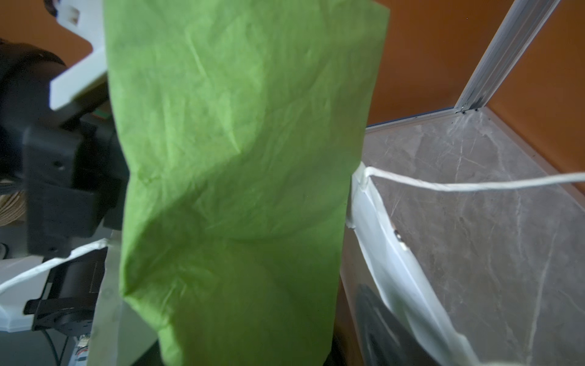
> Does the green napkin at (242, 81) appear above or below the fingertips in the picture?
Above.
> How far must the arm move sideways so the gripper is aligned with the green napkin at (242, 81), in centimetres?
Left 1.3 centimetres.
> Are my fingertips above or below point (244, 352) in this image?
Above.
